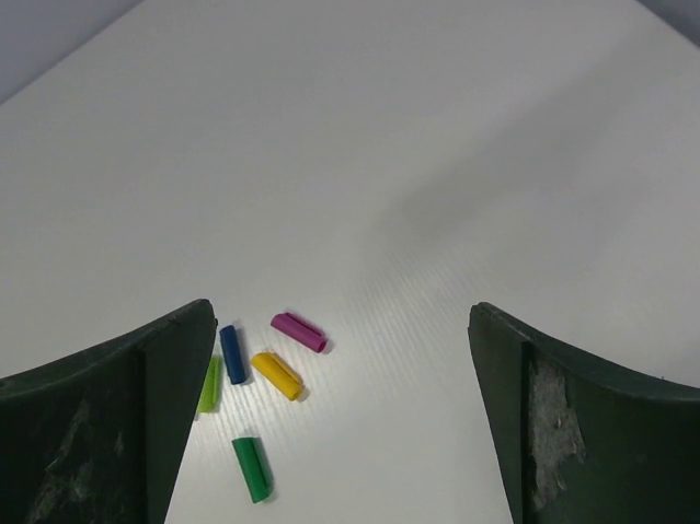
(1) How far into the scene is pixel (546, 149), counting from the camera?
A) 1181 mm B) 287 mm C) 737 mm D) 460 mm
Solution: B
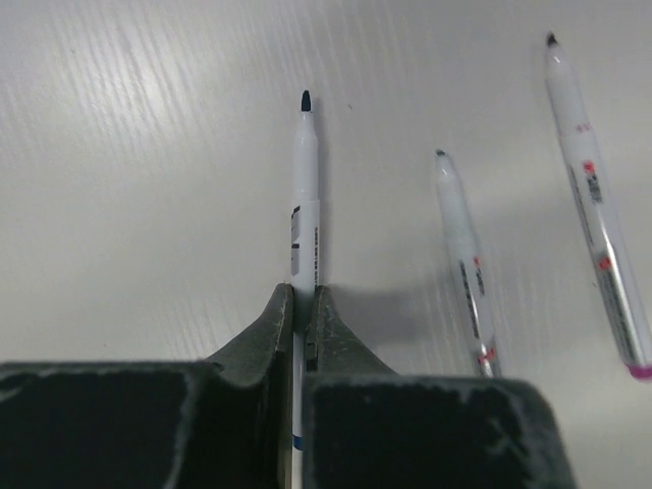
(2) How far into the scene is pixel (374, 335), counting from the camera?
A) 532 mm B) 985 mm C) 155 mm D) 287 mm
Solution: C
